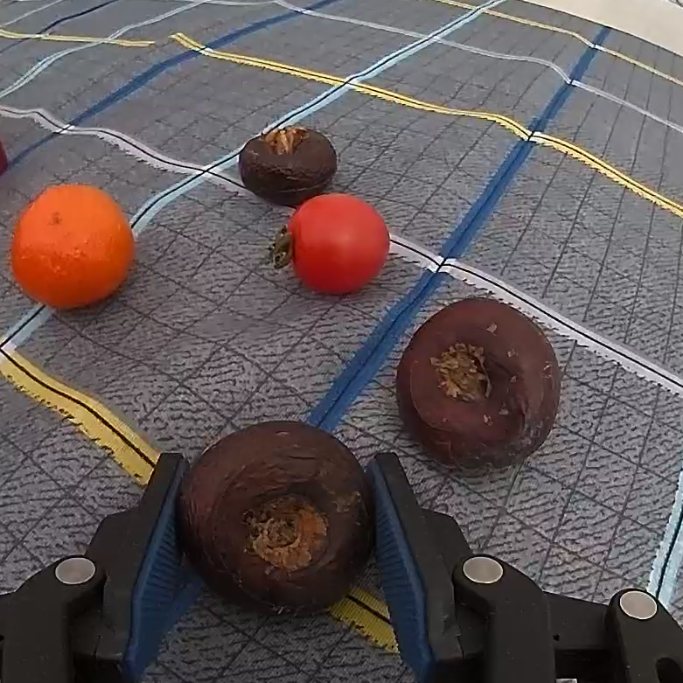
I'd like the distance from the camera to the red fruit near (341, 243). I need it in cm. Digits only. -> 15.2
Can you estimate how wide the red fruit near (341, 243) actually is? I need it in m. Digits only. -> 0.031
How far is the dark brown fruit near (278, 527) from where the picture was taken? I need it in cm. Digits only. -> 10.0
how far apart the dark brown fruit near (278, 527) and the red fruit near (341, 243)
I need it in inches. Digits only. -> 3.3
